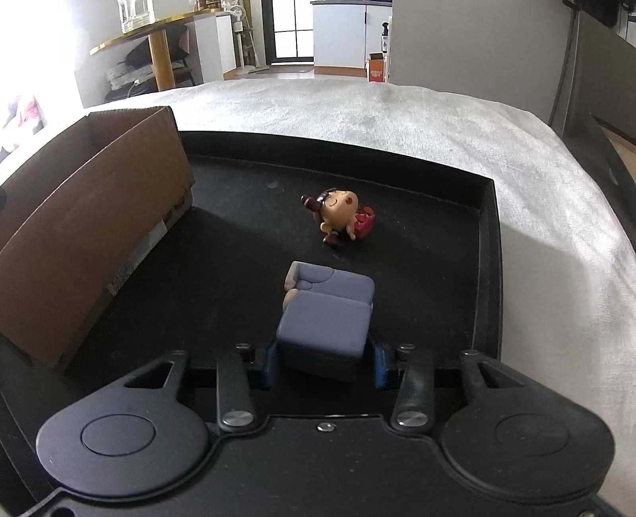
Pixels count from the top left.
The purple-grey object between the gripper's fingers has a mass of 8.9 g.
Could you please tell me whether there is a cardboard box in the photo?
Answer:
Yes, there is.
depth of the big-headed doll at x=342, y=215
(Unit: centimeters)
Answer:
approximately 20.2 centimeters
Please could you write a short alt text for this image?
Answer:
A robot gripper reaches toward a small purple-grey object on a black tray, with a little figurine lying behind it.
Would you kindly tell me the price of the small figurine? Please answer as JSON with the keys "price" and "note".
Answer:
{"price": null, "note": "The price can't be determined from the photo."}
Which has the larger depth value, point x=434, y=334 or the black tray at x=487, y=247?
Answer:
the black tray at x=487, y=247
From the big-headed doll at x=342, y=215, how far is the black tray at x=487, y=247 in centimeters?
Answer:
approximately 10.9 centimeters
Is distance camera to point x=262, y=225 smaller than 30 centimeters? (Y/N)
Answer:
Y
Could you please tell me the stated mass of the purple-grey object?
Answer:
The stated mass of the purple-grey object is 8.9 g.
